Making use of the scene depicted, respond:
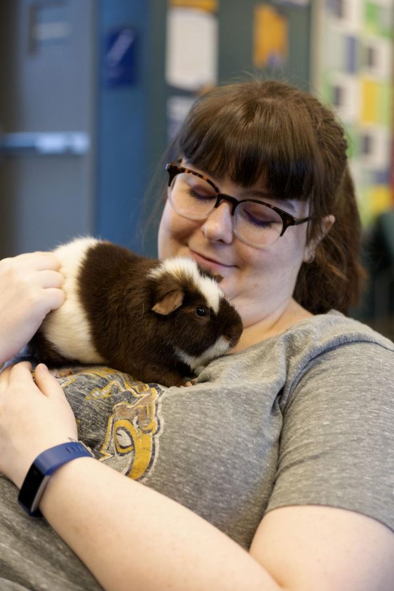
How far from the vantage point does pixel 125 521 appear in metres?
0.97

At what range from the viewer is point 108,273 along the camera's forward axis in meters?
1.48

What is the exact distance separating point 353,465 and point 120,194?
8.92ft

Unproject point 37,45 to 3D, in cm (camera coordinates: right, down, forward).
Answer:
(-87, -137, 365)

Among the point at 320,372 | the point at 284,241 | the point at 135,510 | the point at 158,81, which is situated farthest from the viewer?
the point at 158,81

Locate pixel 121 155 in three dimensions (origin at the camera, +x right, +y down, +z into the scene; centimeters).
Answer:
(-40, -74, 352)

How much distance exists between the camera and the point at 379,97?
5.66m

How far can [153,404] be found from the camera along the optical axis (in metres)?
1.16

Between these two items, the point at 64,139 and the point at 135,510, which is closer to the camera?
the point at 135,510

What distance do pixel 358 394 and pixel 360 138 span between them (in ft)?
15.2

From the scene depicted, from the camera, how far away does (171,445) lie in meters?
1.08

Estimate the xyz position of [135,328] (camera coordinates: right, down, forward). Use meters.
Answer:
(-0.13, 0.07, 1.42)

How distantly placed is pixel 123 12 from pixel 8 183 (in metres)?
1.17

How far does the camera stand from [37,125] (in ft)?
12.2

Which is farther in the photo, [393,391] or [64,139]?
[64,139]

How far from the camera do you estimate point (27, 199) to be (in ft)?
12.5

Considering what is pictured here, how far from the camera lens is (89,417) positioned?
1218mm

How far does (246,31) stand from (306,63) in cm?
86

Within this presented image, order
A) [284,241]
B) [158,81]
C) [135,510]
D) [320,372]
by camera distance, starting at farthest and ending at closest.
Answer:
[158,81], [284,241], [320,372], [135,510]

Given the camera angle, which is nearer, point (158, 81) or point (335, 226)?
point (335, 226)

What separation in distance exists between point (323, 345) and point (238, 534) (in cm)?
38

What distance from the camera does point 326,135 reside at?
1.49m

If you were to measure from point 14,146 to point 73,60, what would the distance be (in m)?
0.62
